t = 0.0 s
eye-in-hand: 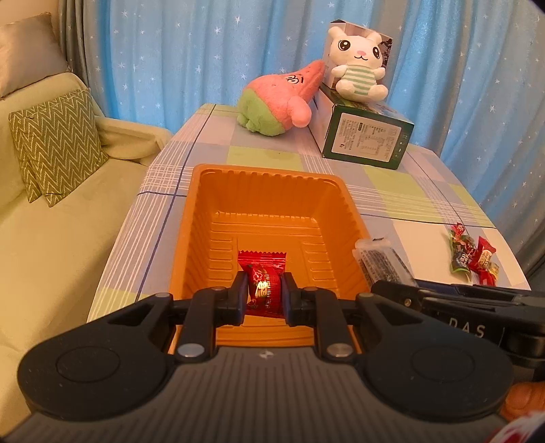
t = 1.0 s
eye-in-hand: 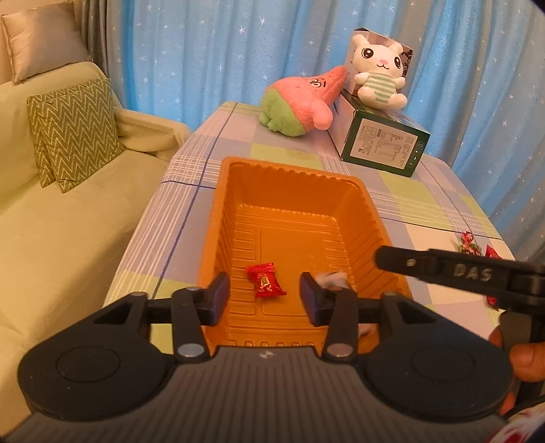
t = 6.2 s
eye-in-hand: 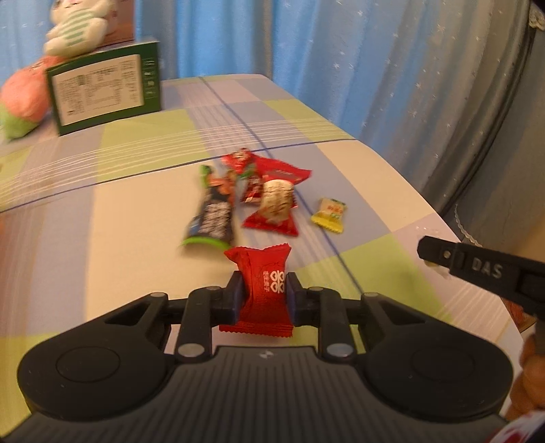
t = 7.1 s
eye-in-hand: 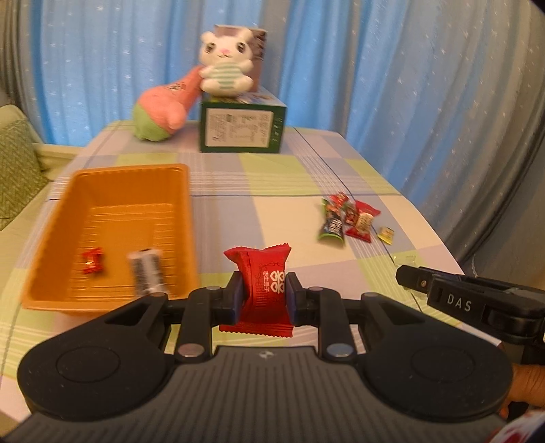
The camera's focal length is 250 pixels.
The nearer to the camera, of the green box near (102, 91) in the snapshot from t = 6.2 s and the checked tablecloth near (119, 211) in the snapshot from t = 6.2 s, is the checked tablecloth.
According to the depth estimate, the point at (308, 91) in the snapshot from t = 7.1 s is 883mm from the camera.
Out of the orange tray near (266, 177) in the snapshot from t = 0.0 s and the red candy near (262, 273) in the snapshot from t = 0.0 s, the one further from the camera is the orange tray.
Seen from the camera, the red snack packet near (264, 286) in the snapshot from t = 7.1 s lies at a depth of 140mm.
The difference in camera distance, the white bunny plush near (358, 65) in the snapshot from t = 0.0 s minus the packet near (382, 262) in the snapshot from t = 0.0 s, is 257mm.
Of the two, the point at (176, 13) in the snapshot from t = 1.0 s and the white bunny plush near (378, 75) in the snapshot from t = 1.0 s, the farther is the point at (176, 13) in the snapshot from t = 1.0 s.
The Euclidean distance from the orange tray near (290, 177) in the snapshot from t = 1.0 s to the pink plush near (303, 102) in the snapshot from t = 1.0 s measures 265mm.
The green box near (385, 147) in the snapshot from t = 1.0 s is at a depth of 525mm.
